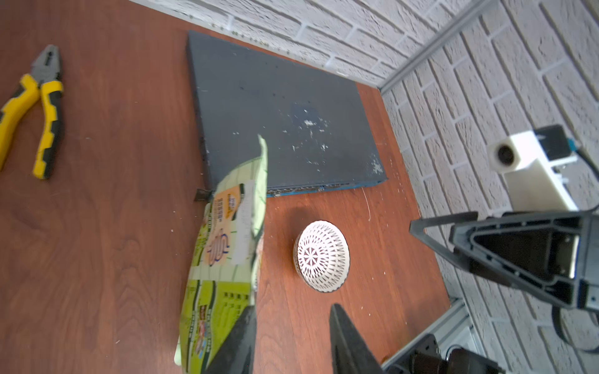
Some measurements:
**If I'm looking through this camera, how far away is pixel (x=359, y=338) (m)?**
It's 0.072 metres away.

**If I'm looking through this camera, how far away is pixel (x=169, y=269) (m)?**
It's 0.290 metres away.

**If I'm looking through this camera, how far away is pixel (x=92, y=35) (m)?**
It's 0.325 metres away.

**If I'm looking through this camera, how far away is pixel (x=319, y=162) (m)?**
It's 0.432 metres away.

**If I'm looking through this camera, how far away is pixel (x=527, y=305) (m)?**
It's 0.515 metres away.

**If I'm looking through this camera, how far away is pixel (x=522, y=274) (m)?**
It's 0.158 metres away.

